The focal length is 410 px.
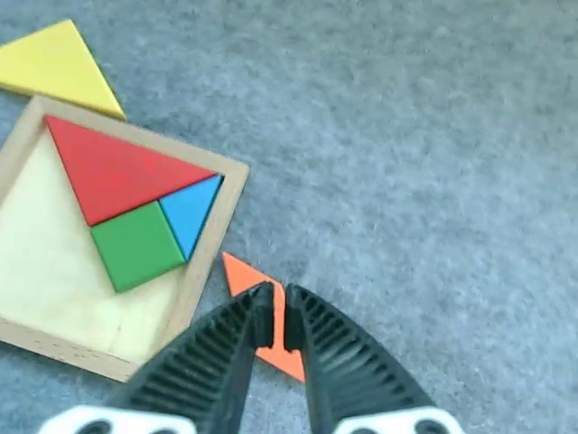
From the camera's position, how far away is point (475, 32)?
0.890ft

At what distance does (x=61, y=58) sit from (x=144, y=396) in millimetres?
216

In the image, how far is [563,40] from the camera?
0.28 m

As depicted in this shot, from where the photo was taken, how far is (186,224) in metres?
0.21

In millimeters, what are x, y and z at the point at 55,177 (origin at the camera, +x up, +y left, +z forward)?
(21, 127, 213)

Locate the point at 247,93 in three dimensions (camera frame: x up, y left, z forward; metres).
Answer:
(0.073, 0.030, 0.241)

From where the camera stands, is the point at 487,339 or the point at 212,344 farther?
the point at 487,339

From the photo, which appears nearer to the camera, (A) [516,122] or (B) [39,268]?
(B) [39,268]

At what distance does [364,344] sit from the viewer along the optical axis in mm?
98

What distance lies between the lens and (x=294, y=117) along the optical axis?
0.24 meters

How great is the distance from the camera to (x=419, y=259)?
0.23 meters

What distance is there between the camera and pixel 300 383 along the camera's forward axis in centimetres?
20.2

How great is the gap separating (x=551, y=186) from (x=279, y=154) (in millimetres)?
165

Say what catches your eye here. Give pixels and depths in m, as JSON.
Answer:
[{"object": "tray floor", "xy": [37, 262], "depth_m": 0.202}]

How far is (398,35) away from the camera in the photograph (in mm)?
264

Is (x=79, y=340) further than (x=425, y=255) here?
No

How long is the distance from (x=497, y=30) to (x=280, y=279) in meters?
0.22

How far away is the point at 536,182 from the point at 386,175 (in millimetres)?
92
